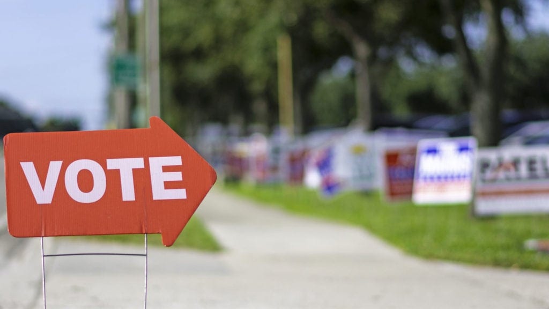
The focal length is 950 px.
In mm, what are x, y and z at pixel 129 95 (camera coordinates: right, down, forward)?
(-3197, -1294, 21047)

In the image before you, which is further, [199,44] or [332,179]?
[199,44]

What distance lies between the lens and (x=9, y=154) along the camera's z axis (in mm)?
5887

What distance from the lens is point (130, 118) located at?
21156 millimetres

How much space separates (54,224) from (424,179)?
10855mm

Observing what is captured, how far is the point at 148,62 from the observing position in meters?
18.2

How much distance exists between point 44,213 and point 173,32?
42.6 m

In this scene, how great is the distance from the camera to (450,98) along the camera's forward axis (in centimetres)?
7162

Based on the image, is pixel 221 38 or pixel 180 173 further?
pixel 221 38

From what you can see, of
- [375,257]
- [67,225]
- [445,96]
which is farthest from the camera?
[445,96]

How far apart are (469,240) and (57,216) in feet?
27.5

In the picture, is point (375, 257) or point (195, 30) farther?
point (195, 30)

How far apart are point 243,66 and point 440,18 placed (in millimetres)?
12636

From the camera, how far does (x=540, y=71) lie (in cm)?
5997

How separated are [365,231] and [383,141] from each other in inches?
343

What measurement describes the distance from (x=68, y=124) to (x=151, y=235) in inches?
83.6

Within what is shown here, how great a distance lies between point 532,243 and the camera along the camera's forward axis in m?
12.0

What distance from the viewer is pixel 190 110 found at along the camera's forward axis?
6406 cm

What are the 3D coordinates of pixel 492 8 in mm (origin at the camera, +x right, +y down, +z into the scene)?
(3770, -2527, 16516)

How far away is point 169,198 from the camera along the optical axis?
588cm

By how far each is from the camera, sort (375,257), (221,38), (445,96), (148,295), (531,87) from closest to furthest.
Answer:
1. (148,295)
2. (375,257)
3. (221,38)
4. (531,87)
5. (445,96)

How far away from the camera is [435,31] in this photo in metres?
31.1

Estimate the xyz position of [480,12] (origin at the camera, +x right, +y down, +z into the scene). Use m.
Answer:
(5.70, -3.93, 26.39)
